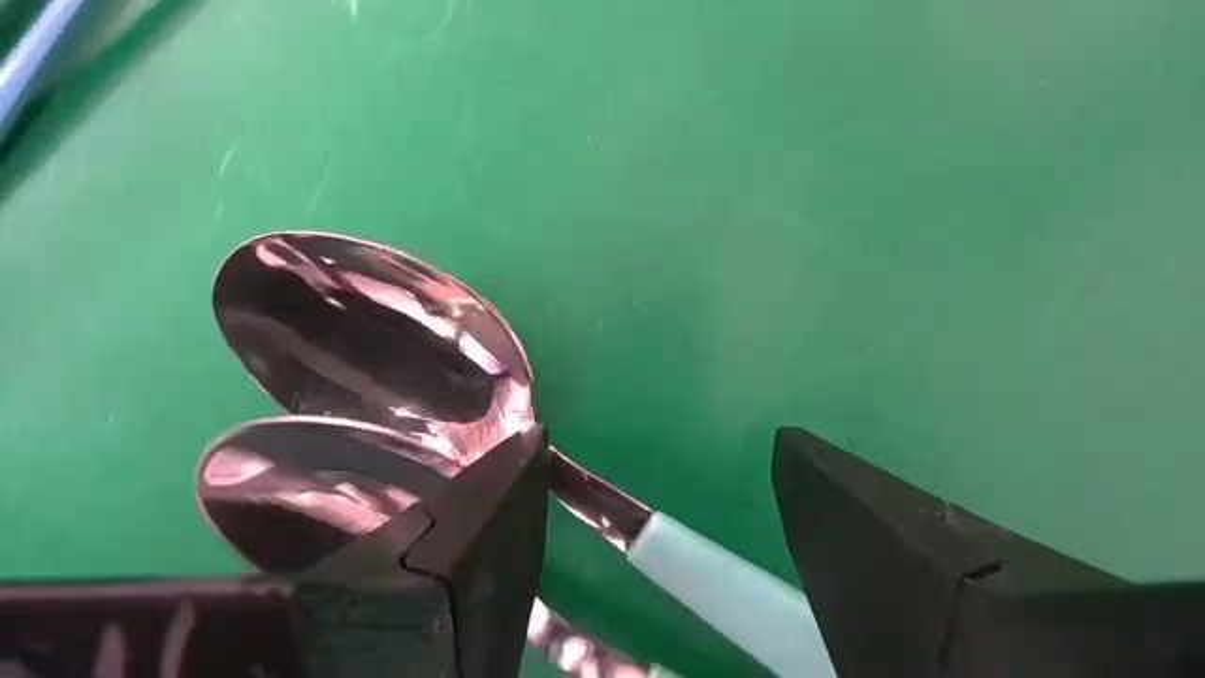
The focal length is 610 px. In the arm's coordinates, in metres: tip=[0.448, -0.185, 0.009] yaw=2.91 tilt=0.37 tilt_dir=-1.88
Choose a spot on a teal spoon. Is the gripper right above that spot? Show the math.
Teal spoon: pixel (706, 579)
Going straight down, the gripper lands at: (659, 444)
Gap right in the picture ≈ 0.008 m
Gap up in the picture ≈ -0.024 m
Picture right, in the arm's axes = (cos(yaw), sin(yaw)) = (cos(2.91), sin(2.91)) = (-0.973, 0.230)
Picture up, in the arm's axes = (-sin(yaw), cos(yaw)) = (-0.230, -0.973)
Move = gap right · picture right + gap up · picture up = 0.008 · (-0.973, 0.230) + (-0.024) · (-0.230, -0.973) = (-0.002, 0.025) m
Target = tip + move = (0.448, -0.185) + (-0.002, 0.025) = (0.446, -0.160) m
Distance to move = √((-0.002)² + 0.025²) = 0.025 m
Lined up (within 0.02 m)? 0.025 ≥ 0.02, so no
